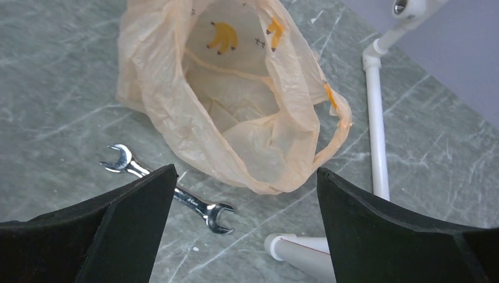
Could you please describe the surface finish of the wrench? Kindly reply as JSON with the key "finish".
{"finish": "shiny metallic"}

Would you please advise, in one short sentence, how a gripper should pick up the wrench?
Please grip it firmly around the middle of its handle and lift it straight up.

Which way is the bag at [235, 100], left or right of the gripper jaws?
left

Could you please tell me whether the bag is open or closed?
It is open.

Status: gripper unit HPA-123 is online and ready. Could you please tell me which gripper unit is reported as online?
HPA-123

